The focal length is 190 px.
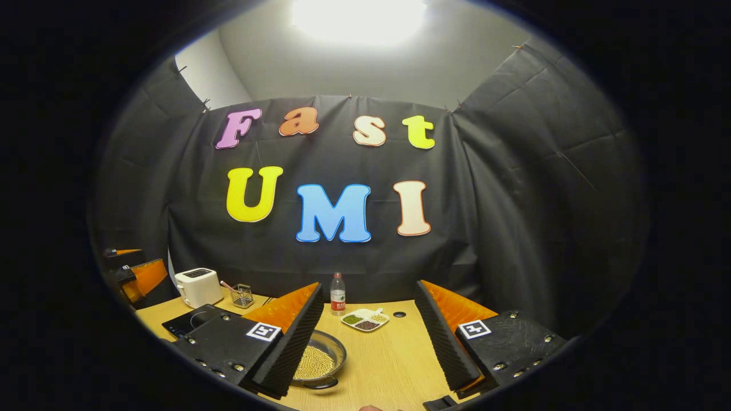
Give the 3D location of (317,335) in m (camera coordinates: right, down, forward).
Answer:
(-0.159, 0.464, 0.446)

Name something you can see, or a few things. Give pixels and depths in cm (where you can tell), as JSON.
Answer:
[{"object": "bottle", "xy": [338, 294], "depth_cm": 64.6}, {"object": "cooktop", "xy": [187, 322]}, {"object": "small wire basket", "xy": [243, 295]}, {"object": "pot", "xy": [322, 358]}, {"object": "white toaster", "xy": [198, 286]}]

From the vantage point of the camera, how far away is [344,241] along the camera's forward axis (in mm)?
813

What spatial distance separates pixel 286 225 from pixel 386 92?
7.412 feet

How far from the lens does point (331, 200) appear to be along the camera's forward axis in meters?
0.846

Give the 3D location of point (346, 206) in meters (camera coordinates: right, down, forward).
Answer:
(-0.090, -0.019, 0.847)

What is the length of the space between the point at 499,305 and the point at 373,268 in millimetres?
604

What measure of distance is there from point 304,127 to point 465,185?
37.23 inches

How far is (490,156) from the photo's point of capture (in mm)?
694

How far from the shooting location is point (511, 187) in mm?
572

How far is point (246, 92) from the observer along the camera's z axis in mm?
1662

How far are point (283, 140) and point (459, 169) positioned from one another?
981mm

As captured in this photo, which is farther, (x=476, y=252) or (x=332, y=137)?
(x=332, y=137)

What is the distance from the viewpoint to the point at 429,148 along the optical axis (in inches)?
37.05

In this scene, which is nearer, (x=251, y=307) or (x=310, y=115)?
(x=251, y=307)

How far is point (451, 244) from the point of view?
80.4 cm

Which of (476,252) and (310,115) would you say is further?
(310,115)

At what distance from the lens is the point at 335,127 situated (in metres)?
0.929
